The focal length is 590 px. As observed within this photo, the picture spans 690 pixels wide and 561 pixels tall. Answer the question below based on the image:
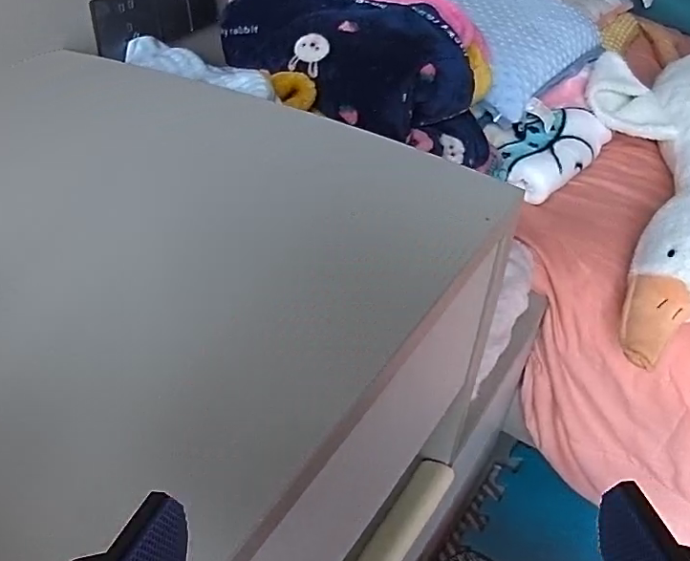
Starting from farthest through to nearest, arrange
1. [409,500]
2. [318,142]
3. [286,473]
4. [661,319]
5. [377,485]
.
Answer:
[661,319] > [409,500] > [318,142] > [377,485] > [286,473]

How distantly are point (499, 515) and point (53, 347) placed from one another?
0.874 m

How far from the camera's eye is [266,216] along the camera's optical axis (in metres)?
0.316

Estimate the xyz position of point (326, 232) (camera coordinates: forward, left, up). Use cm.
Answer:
(30.6, 1.0, 2.5)

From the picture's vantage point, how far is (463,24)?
59.9 cm

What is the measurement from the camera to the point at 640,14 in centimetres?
142.4

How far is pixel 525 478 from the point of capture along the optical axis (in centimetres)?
98.1

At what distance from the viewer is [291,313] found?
10.48 inches

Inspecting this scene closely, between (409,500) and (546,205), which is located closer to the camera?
(409,500)

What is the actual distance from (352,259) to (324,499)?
11.6 centimetres

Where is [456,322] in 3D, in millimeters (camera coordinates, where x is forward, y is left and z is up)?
(320, -61, -23)

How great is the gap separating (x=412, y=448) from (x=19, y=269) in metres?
0.271

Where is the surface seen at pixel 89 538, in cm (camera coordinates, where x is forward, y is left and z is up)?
(18.8, 9.7, -9.3)

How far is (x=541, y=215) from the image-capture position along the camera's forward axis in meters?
0.743

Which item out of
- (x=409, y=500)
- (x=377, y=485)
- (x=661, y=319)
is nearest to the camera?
(x=377, y=485)

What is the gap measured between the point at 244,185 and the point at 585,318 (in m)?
0.510

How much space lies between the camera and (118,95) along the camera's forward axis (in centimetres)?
43.7

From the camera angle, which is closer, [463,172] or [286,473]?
[286,473]

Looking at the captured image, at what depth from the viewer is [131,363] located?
9.68 inches

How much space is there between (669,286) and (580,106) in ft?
1.233

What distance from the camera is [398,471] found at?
1.215 feet

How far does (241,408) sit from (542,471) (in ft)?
2.984

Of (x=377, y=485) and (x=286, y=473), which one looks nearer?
(x=286, y=473)
